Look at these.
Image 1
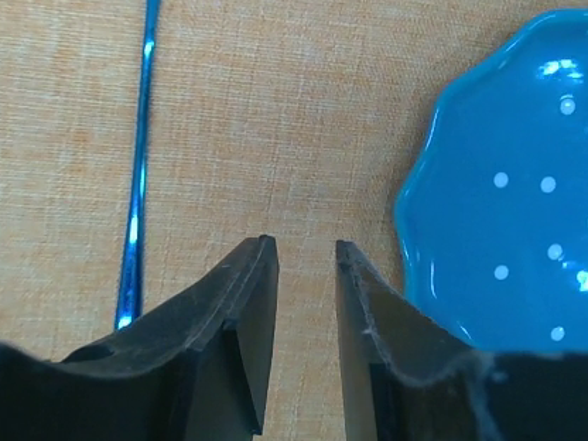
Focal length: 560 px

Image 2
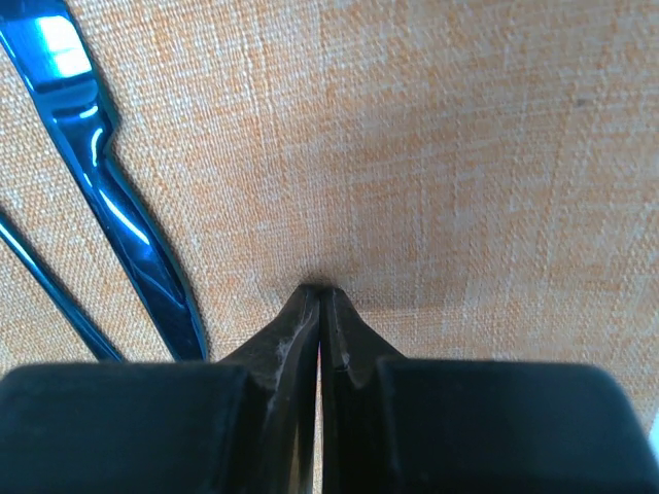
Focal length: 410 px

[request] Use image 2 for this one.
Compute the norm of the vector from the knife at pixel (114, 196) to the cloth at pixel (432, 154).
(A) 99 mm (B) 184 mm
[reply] A
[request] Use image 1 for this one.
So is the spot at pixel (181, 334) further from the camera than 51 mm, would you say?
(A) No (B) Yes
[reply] B
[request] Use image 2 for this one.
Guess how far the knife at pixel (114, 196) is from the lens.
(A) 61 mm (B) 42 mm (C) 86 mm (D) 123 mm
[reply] D
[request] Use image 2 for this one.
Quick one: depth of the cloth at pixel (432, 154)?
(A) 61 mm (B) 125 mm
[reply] B
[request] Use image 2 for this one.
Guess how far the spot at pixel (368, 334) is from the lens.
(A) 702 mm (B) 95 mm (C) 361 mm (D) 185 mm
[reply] B
